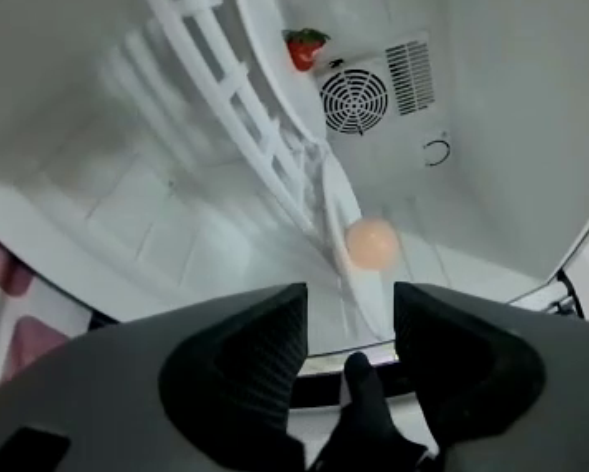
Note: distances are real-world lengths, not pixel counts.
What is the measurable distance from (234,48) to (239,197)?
11.68 inches

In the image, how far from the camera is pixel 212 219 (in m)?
0.390

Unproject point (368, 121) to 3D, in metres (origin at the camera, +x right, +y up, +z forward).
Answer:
(0.083, 0.131, 0.258)

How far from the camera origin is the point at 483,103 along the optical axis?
17.7 centimetres

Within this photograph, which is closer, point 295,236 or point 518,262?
point 518,262

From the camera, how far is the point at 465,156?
274 millimetres

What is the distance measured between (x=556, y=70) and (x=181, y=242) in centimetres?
40.8

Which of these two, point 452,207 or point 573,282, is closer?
point 573,282

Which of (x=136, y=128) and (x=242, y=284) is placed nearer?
(x=136, y=128)

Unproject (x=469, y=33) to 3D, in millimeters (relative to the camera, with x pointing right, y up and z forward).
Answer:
(155, 179, 140)

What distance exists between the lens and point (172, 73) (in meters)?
0.233

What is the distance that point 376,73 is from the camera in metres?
0.213

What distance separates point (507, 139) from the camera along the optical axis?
0.552 feet

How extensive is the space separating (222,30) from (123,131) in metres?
0.238

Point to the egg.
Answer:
(373, 244)

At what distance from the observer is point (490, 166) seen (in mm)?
220

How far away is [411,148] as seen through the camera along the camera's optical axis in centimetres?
29.4

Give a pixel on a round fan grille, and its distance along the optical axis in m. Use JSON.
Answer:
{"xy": [356, 98], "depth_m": 0.233}

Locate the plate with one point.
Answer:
[336, 231]

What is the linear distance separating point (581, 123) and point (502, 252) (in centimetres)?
19.7
